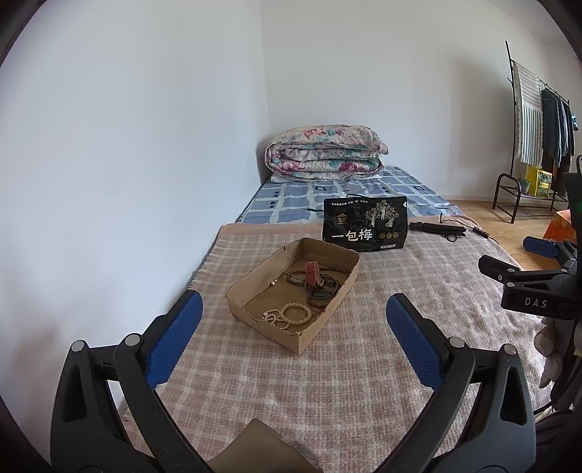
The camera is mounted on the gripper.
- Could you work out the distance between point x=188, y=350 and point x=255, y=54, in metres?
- Looks like 1.592 metres.
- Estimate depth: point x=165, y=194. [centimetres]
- Somewhere near 44.6 centimetres.
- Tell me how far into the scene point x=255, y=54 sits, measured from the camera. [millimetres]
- About 1133 millimetres from the camera.
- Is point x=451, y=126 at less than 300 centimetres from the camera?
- yep
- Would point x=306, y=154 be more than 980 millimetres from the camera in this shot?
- yep
